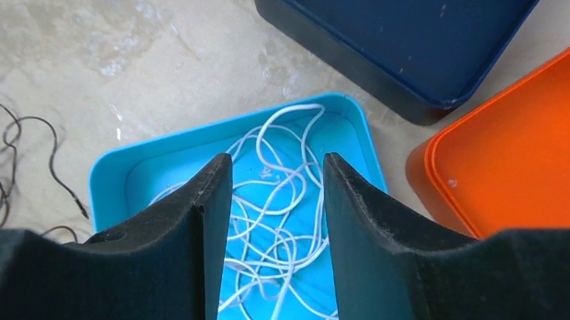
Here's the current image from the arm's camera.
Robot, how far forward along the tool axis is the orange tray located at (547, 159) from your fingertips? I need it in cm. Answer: Roughly 7.7 cm
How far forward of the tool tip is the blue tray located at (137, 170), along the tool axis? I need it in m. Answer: Roughly 0.081 m
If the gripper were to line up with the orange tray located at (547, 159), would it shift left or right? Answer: Right
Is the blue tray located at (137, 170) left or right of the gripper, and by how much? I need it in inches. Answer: 4.3 in left
